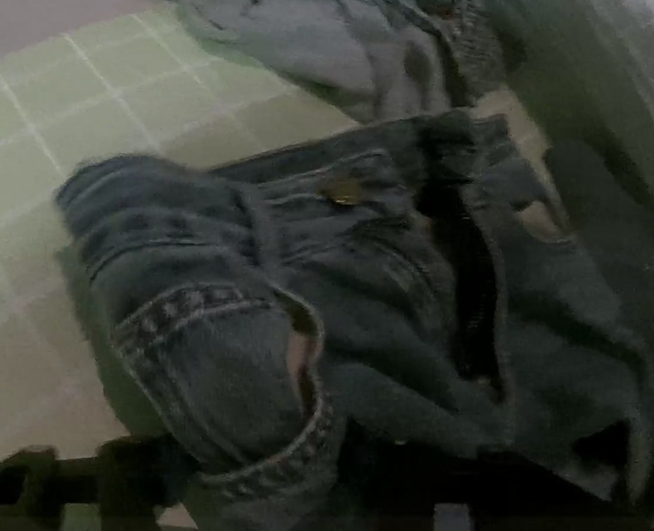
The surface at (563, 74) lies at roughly 37.5 cm from the camera.
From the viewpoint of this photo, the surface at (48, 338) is 14.5 cm away.
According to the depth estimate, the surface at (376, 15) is 27.9 cm from the camera.
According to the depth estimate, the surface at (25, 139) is 17.0 cm from the camera.
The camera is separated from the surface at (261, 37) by 24.7 cm.
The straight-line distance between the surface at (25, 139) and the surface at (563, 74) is 44.9 cm.
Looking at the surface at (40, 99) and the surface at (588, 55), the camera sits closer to the surface at (40, 99).
